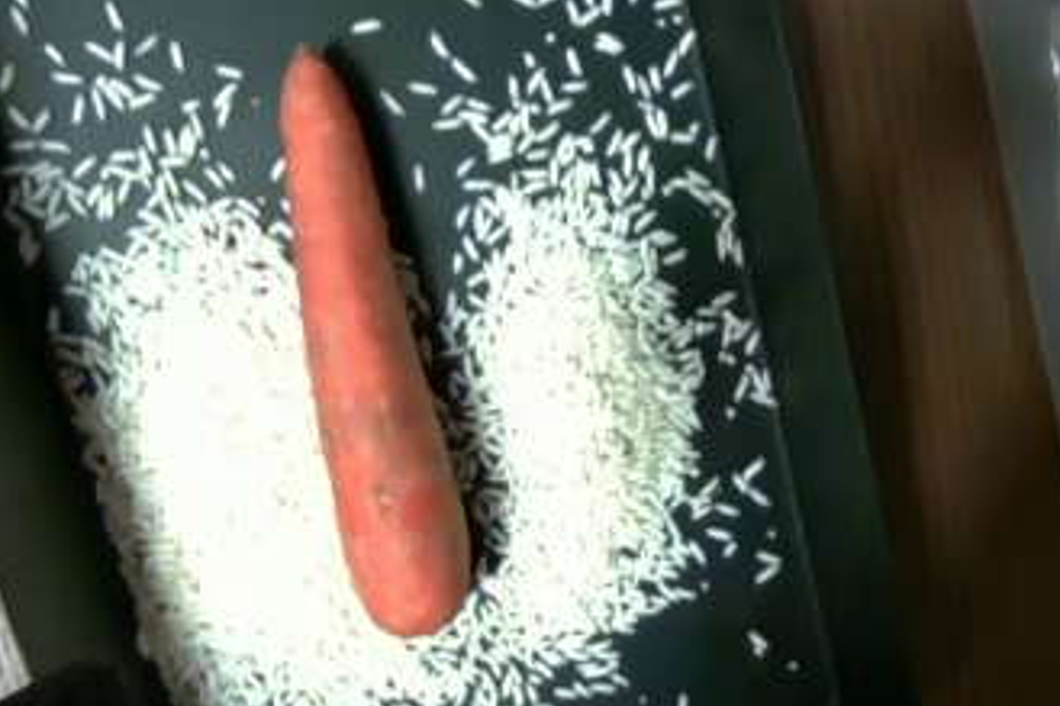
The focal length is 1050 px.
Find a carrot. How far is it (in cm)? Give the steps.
Location: (378, 423)
Edge pixels: (312, 52), (422, 632)
Span in pixels = sqrt((422 - 312)**2 + (632 - 52)**2) = 590 px
Physical span ~ 13.6 cm
Distance from the camera = focal length * physical span / span in pixels = 1050 * 13.6 / 590 = 24.2 cm
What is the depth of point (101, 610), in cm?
25.0
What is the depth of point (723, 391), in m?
0.268
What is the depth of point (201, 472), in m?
0.254
